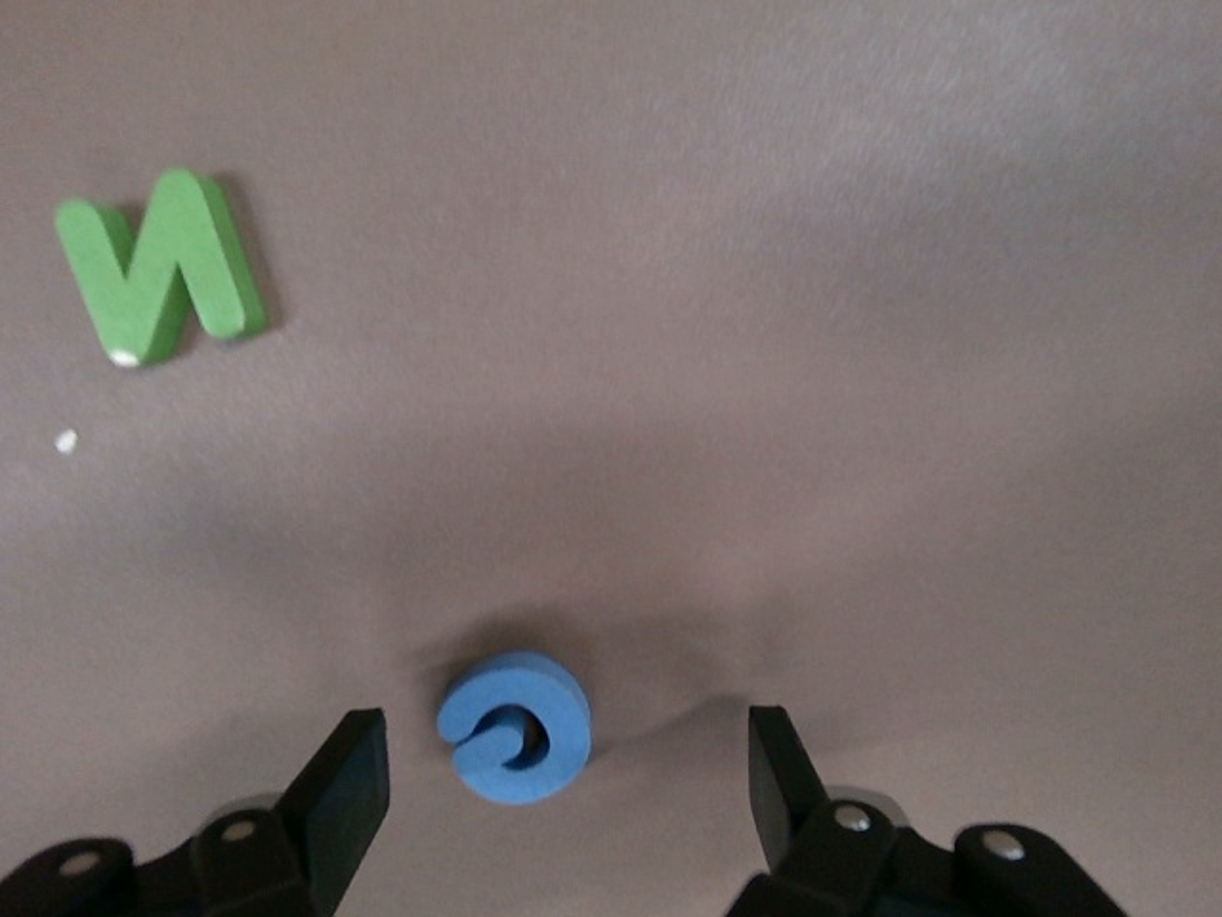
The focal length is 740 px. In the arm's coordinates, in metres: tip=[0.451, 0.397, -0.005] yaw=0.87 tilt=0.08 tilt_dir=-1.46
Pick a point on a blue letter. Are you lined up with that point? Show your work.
Blue letter: at (512, 726)
Going straight down, the gripper lands at: (566, 730)
Error right in the image: about -0.010 m
Error up in the image: about 0.007 m
Image right, in the arm's axes = (cos(yaw), sin(yaw)) = (cos(0.87), sin(0.87)) = (0.645, 0.764)
Image up, in the arm's axes = (-sin(yaw), cos(yaw)) = (-0.764, 0.645)
Move = error right * image right + error up * image up = -0.010 * (0.645, 0.764) + 0.007 * (-0.764, 0.645) = (-0.012, -0.003) m
New position = tip + move = (0.451, 0.397) + (-0.012, -0.003) = (0.439, 0.394) m
Distance to move = sqrt((-0.012)^2 + (-0.003)^2) = 0.012 m
Lined up (within 0.02 m)? 0.012 < 0.02, so yes
